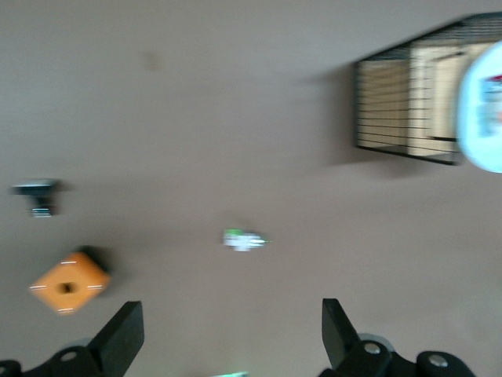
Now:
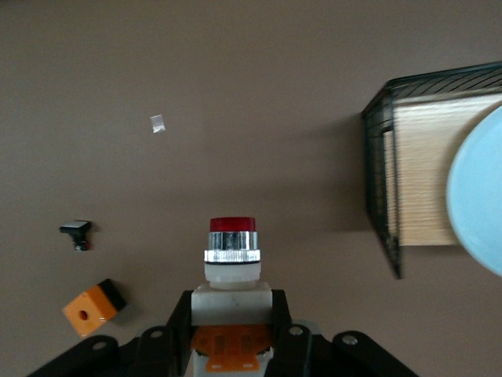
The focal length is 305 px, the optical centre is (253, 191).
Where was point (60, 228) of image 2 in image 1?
[19, 189]
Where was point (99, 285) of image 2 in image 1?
[81, 252]
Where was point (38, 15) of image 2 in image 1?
out of view
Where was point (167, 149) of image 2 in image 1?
[164, 90]
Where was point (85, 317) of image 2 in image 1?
[66, 290]
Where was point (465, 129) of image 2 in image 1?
[465, 67]
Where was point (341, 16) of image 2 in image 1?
out of view
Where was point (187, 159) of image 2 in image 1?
[188, 100]
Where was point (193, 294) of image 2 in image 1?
on the gripper
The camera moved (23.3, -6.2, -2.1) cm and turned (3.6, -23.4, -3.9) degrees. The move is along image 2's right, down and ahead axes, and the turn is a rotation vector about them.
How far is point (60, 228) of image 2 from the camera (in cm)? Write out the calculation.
Match in image 1: (19, 189)
Lens distortion: small
Without the rotation = (19, 189) rotated by (-3.6, 23.4, 3.9) degrees = (176, 198)
Shift in x = 176 - 60 = 116 px
Pixels from centre = 176 - 253 = -77 px
Depth = (focal length · move right - pixels from centre · move ahead) / shift = (305 · 23.3 - (-77) · (-2.1)) / 116 = (7106.5 - 161.7) / 116 = 6944.8 / 116 = 59.9 cm
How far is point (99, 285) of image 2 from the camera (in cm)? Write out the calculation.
Match in image 1: (81, 252)
Lens distortion: small
Without the rotation = (81, 252) rotated by (-3.6, 23.4, 3.9) degrees = (216, 257)
Shift in x = 216 - 99 = 117 px
Pixels from centre = 216 - 253 = -37 px
Depth = (focal length · move right - pixels from centre · move ahead) / shift = (305 · 23.3 - (-37) · (-2.1)) / 117 = (7106.5 - 77.7) / 117 = 7028.8 / 117 = 60.1 cm
